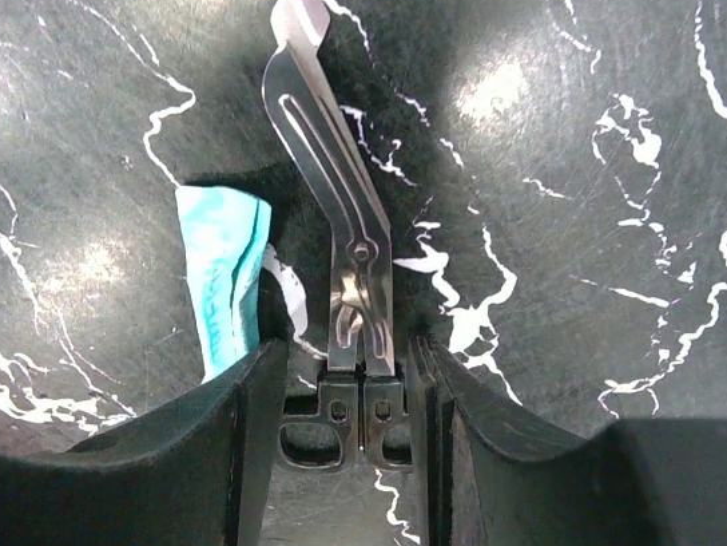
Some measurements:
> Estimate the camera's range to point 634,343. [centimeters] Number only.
15.3
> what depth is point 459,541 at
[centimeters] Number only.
7.6
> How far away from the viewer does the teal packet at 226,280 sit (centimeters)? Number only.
12.8
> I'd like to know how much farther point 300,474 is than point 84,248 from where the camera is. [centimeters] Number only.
5.4
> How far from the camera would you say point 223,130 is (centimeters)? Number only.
11.5
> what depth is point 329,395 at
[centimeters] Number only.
15.2
